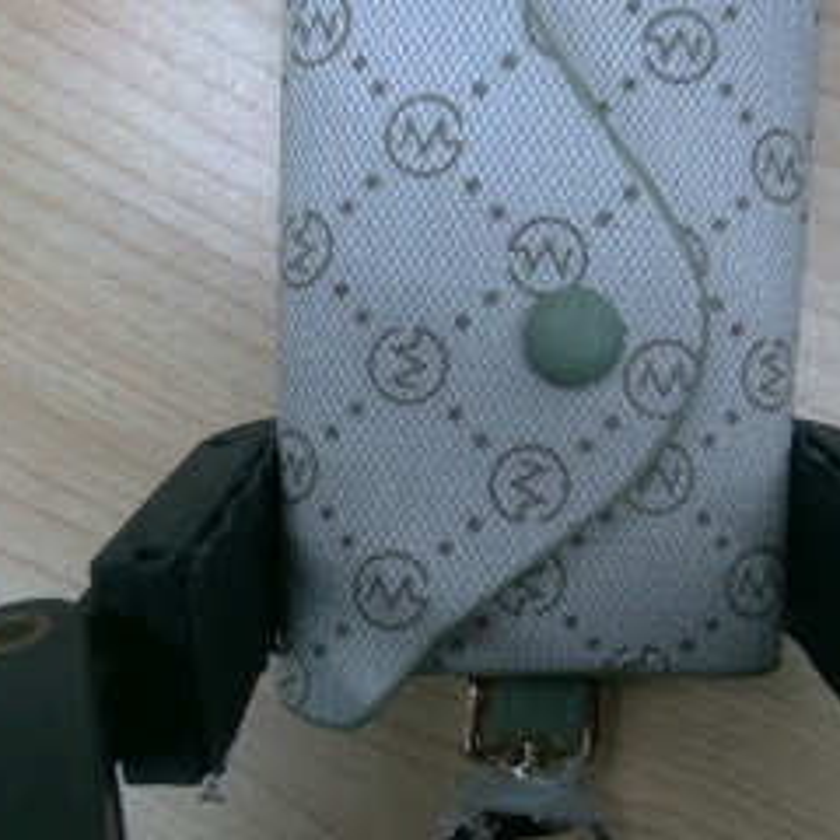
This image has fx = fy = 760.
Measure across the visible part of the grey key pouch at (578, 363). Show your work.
True span ≈ 5.2 cm
Endpoints: (283, 358), (794, 368)
Span in pixels = √((794 − 283)² + (368 − 358)²) = 511 px
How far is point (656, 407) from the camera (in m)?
0.072
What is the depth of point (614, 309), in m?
0.070
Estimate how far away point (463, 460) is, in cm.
7.2
